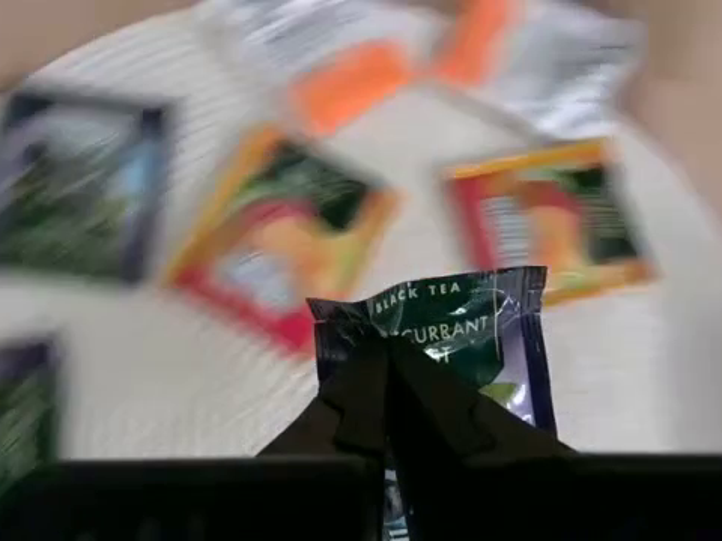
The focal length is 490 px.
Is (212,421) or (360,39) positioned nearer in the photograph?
(212,421)

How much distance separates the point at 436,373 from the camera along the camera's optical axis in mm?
84

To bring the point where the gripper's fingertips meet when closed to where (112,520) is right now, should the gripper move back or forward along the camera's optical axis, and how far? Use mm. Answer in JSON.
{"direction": "back", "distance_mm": 75}

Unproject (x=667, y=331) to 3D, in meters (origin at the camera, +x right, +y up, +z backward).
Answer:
(0.128, -0.026, -0.209)

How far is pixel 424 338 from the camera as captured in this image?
0.12 meters

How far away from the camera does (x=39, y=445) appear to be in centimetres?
15.6

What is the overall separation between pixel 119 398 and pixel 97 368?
13 mm

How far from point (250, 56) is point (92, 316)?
123mm

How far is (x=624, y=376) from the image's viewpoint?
0.20 meters

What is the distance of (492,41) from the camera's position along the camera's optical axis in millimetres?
230

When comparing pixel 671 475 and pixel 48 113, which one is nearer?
pixel 671 475

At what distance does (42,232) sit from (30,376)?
52 millimetres

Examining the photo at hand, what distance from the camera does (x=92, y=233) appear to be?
0.18 metres

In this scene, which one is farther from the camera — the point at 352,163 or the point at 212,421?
the point at 352,163

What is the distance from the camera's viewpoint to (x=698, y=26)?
0.26 metres

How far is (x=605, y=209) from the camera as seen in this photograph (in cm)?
21.8

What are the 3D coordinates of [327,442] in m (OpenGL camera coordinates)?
(-0.004, -0.022, -0.061)

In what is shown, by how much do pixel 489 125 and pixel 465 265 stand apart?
0.07m

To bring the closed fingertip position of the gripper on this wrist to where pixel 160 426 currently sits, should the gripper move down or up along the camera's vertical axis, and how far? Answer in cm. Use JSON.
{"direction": "down", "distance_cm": 3.5}

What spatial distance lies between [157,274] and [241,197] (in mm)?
43

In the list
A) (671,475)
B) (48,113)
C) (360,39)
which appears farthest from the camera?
(360,39)

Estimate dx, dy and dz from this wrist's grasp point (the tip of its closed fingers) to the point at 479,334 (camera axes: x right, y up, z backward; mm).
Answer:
(23, 3, -12)

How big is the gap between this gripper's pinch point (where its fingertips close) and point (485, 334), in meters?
0.03

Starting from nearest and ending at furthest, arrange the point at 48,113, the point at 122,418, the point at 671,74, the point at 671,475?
the point at 671,475
the point at 122,418
the point at 48,113
the point at 671,74

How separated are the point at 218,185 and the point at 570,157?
0.503 ft

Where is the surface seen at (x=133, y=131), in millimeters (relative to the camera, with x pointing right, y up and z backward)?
(-90, 55, -189)

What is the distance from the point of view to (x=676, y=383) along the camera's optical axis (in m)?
0.20
